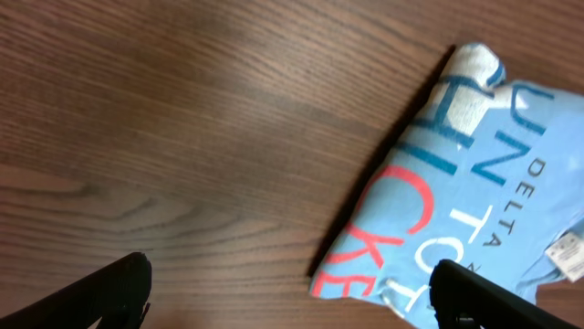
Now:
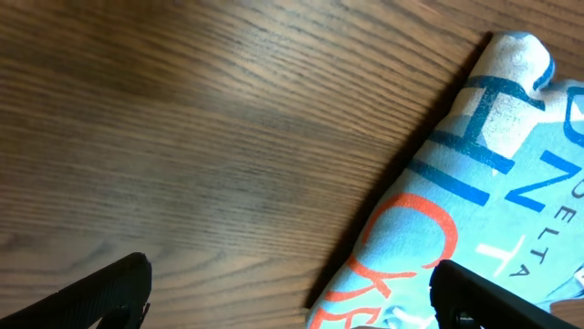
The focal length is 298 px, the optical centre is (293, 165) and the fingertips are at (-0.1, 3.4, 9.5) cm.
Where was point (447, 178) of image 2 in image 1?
[422, 151]
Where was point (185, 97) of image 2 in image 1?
[222, 83]
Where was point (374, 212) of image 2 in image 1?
[367, 185]
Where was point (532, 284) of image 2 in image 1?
[506, 256]
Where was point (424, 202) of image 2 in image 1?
[406, 172]
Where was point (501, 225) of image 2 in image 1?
[470, 194]
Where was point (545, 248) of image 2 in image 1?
[511, 220]
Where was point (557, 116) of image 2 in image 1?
[504, 103]
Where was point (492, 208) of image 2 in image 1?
[460, 178]
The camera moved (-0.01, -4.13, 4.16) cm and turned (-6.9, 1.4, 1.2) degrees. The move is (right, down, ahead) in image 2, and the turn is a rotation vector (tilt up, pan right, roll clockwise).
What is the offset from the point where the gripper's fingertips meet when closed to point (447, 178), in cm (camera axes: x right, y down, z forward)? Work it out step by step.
Same point in image 1: (422, 151)
Lens distortion: small
Corrected for the turn = (422, 151) rotated by (6.9, -1.4, -1.2) degrees = (414, 112)
Parallax in y = 112 − 178 = -66 px
Pixels from centre = 112 − 165 = -53 px
Depth = (focal length × move down − pixels from centre × move ahead) ÷ parallax = (298 × (-4.13) − (-53) × 4.16) ÷ (-66) = (-1230.74 − (-220.48)) ÷ (-66) = -1010.26 ÷ (-66) = 15.3 cm
Right of the camera = (x − centre x) × depth ÷ focal length = (447 − 293) × 15.3 ÷ 298 = 7.9 cm
Down from the camera = (y − centre y) × depth ÷ focal length = (178 − 165) × 15.3 ÷ 298 = 0.7 cm
Offset = (right, down, depth) − fingertips = (7.9, 0.7, 15.3) − (-0.1, 3.4, 9.5) = (8.0, -2.7, 5.8) cm
Between the fingers? no
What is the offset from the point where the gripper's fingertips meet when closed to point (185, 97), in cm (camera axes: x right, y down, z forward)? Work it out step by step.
Same point in image 1: (222, 83)
Lens distortion: small
Corrected for the turn = (222, 83) rotated by (6.9, -1.4, -1.2) degrees = (209, 44)
Parallax in y = 44 − 97 = -53 px
Pixels from centre = 44 − 165 = -121 px
Depth = (focal length × move down − pixels from centre × move ahead) ÷ parallax = (298 × (-4.13) − (-121) × 4.16) ÷ (-53) = (-1230.74 − (-503.36)) ÷ (-53) = -727.38 ÷ (-53) = 13.7 cm
Right of the camera = (x − centre x) × depth ÷ focal length = (185 − 293) × 13.7 ÷ 298 = -5.0 cm
Down from the camera = (y − centre y) × depth ÷ focal length = (97 − 165) × 13.7 ÷ 298 = -3.1 cm
Offset = (right, down, depth) − fingertips = (-5.0, -3.1, 13.7) − (-0.1, 3.4, 9.5) = (-4.9, -6.5, 4.2) cm
Between the fingers? no
